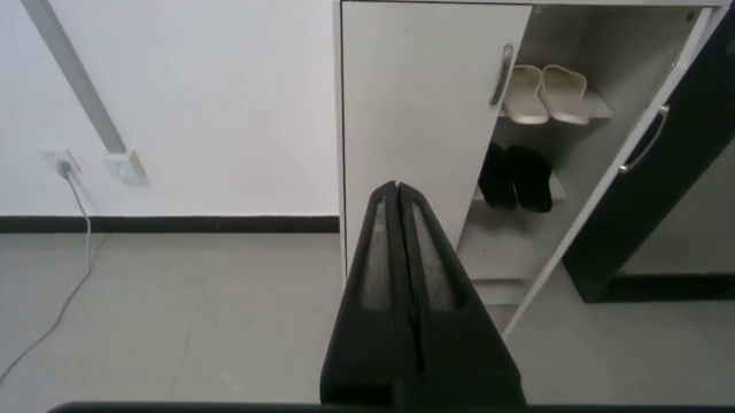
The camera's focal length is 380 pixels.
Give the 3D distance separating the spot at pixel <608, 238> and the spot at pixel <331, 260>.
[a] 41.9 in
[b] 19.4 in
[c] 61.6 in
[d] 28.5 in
d
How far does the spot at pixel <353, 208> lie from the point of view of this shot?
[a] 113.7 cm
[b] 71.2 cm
b
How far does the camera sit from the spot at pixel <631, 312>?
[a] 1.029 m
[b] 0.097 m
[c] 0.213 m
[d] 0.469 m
a
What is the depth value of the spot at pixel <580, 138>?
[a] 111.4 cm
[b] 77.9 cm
b
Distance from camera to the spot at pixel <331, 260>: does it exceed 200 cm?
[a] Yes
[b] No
b
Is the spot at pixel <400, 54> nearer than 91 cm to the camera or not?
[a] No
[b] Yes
b
